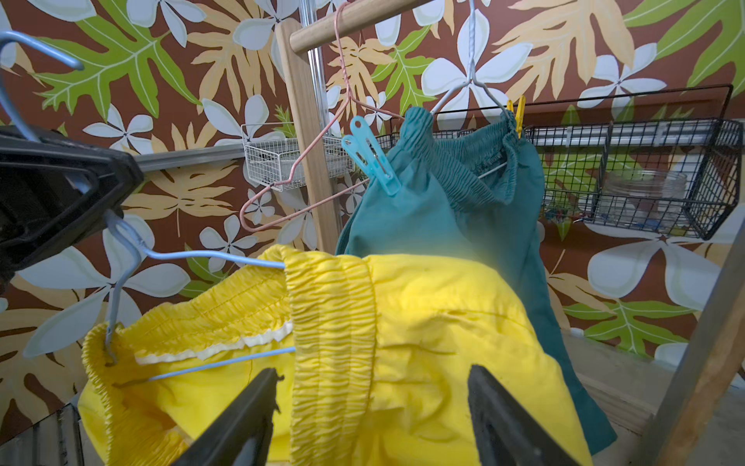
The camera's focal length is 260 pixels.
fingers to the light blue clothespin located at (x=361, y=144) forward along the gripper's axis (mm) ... 124
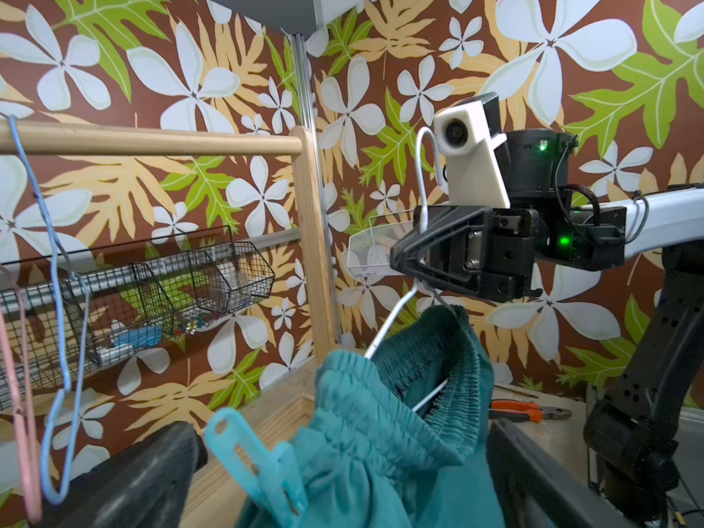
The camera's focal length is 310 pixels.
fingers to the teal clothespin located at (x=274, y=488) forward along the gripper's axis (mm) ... 6
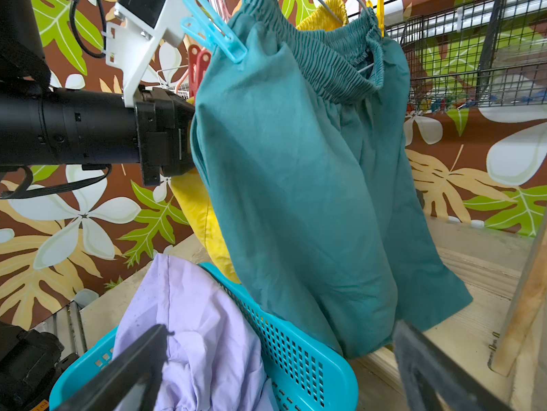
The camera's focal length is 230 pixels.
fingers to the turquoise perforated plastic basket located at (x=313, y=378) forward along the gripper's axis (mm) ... 105
